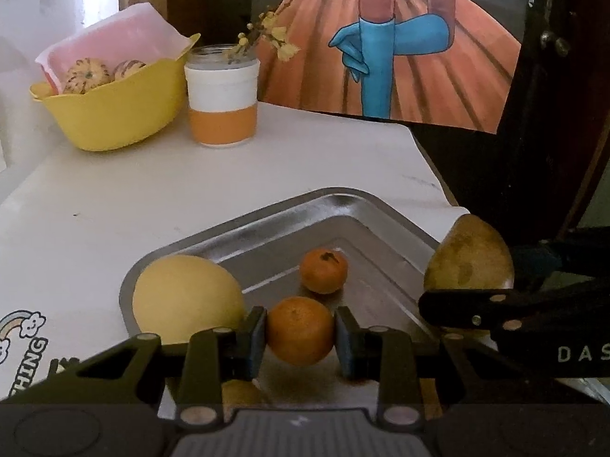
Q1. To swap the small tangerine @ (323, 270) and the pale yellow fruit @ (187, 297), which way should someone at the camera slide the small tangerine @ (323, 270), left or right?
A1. Left.

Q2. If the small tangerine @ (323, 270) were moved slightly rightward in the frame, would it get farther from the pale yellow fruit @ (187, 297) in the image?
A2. Yes.

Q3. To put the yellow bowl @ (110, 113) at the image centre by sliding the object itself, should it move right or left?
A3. Right.

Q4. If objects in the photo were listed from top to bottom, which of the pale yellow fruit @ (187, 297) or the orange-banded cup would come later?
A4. The pale yellow fruit.

